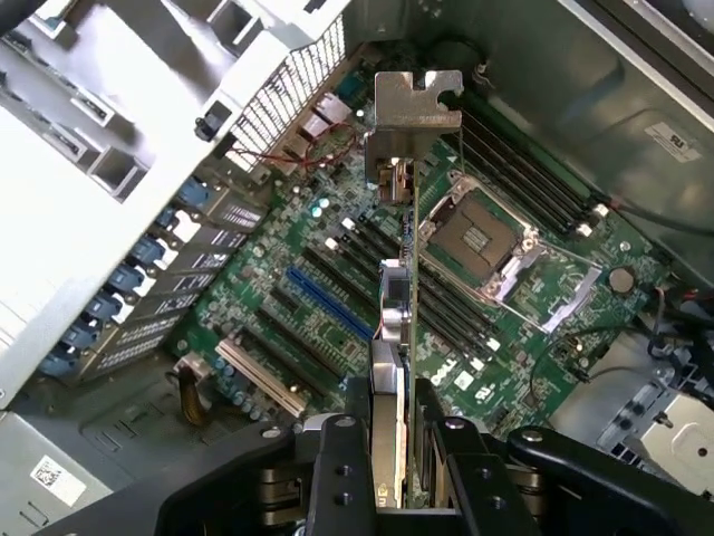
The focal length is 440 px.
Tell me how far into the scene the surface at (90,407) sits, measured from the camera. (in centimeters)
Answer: About 25.5 cm
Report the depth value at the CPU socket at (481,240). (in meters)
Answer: About 0.354 m
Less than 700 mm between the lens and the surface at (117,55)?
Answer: Yes
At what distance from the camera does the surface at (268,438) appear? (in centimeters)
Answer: About 10.0 cm
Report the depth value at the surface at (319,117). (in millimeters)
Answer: About 328 mm
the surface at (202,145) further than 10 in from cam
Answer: No
